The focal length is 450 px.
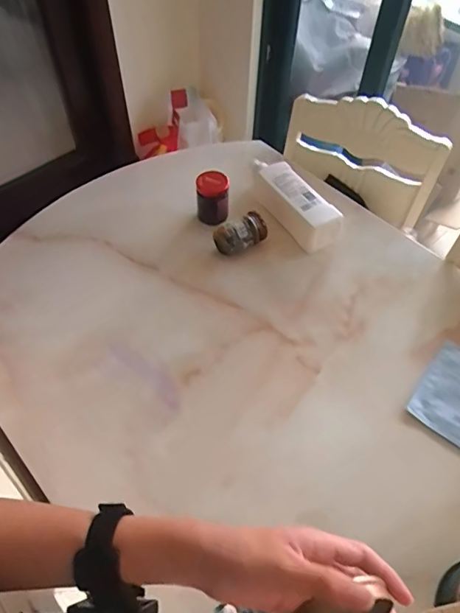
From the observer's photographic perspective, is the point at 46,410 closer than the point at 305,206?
Yes

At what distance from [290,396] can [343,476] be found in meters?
0.146

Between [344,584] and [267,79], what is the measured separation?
6.815ft

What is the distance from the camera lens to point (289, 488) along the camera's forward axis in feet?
2.157

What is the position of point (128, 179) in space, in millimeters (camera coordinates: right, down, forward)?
(-237, -297, 1060)

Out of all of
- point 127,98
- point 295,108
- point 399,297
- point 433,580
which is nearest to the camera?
point 433,580

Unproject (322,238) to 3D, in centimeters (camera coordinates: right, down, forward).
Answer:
(18.9, -13.9, 92.6)

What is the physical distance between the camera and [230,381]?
75.9 centimetres

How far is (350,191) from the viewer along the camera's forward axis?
1156mm

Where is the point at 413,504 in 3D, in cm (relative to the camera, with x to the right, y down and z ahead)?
(26.3, 28.3, 64.8)

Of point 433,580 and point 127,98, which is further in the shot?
point 127,98

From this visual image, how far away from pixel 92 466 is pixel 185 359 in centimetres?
22.1

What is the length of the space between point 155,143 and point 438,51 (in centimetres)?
160.5

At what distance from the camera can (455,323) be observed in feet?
2.763

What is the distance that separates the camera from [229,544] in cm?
33.7

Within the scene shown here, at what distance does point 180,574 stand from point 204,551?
0.029 meters

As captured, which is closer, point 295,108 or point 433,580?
point 433,580

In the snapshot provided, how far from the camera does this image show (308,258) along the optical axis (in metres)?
0.912

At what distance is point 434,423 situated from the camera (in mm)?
707

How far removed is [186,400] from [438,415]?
40.1cm

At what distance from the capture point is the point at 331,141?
3.648 feet

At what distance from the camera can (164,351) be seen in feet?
2.583

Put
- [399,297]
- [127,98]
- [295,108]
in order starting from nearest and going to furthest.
1. [399,297]
2. [295,108]
3. [127,98]
